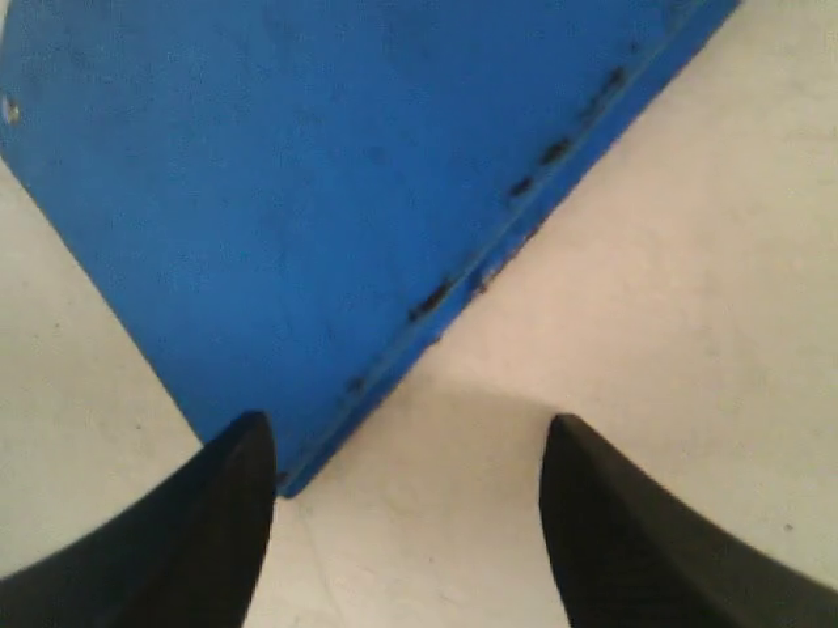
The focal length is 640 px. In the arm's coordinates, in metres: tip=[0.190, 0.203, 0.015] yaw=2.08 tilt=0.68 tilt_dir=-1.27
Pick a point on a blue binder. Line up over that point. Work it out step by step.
Blue binder: pixel (301, 195)
Where the gripper would land: (480, 418)
Offset right in the picture: about -0.038 m
Offset up in the picture: about 0.045 m
Picture right, in the arm's axes = (cos(yaw), sin(yaw)) = (cos(2.08), sin(2.08)) = (-0.487, 0.873)
Picture up, in the arm's axes = (-sin(yaw), cos(yaw)) = (-0.873, -0.487)
Move = offset right * picture right + offset up * picture up = -0.038 * (-0.487, 0.873) + 0.045 * (-0.873, -0.487) = (-0.021, -0.055) m
Target = tip + move = (0.190, 0.203) + (-0.021, -0.055) = (0.169, 0.148) m
Length of the move = sqrt((-0.021)^2 + (-0.055)^2) = 0.059 m
Lined up before the move (within 0.02 m)? 0.059 >= 0.02, so no
